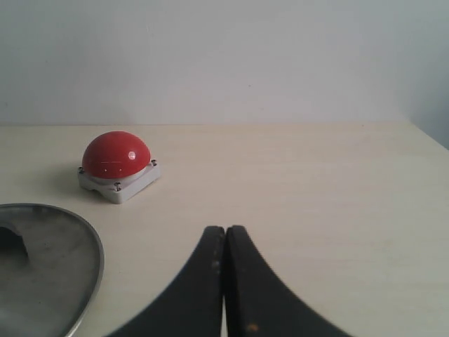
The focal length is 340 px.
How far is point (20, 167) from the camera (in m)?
0.53
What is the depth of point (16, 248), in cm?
36.7
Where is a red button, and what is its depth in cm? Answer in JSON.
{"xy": [116, 154], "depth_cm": 44.1}
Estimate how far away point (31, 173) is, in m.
0.52
